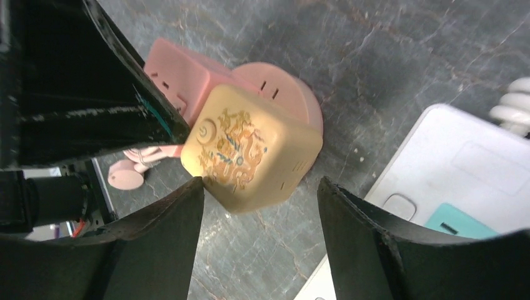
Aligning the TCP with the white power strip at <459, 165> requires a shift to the right.
